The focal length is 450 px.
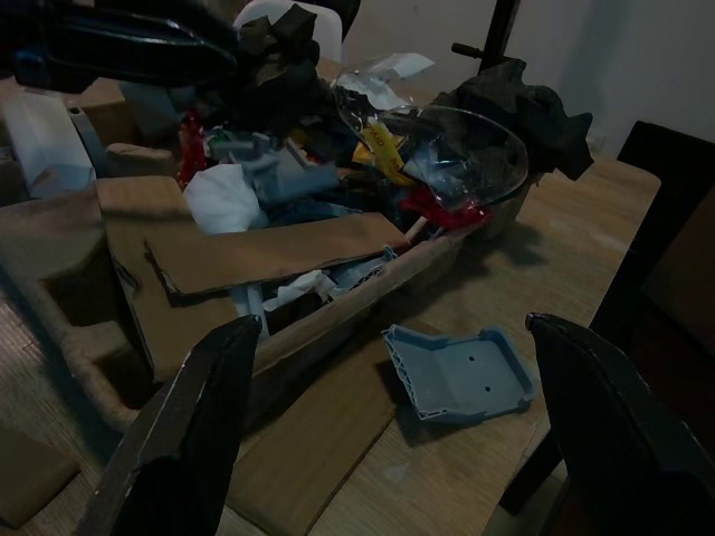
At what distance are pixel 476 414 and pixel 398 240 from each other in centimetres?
9.4

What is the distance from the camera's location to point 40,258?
0.190 meters

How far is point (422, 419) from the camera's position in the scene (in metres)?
0.197

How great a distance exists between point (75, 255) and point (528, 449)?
0.222 meters

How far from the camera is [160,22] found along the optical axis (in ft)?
0.561

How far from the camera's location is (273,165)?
27.2cm

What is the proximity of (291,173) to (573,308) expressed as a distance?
0.207 meters

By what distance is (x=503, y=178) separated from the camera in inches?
10.34

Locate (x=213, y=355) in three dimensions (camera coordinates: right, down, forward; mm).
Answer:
(-27, 18, 84)

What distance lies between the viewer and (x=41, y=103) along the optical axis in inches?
11.33

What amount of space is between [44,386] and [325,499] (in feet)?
0.439

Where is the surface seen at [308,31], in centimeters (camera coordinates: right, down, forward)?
(-3.3, -15.5, 30.5)

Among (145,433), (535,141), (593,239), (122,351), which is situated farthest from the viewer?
(593,239)

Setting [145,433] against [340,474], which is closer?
[145,433]

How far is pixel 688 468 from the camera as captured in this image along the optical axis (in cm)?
6.2

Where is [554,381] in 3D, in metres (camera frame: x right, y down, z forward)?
(0.042, 0.025, 0.095)

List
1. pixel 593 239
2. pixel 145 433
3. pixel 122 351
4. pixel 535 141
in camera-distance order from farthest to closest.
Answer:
1. pixel 593 239
2. pixel 535 141
3. pixel 122 351
4. pixel 145 433

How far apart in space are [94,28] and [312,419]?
17.6 centimetres

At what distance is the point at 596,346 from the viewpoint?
8.5 cm

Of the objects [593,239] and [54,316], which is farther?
[593,239]

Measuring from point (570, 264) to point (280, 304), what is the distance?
255mm

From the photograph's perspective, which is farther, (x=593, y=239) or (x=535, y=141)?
(x=593, y=239)

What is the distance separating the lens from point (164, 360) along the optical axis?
15.2 cm
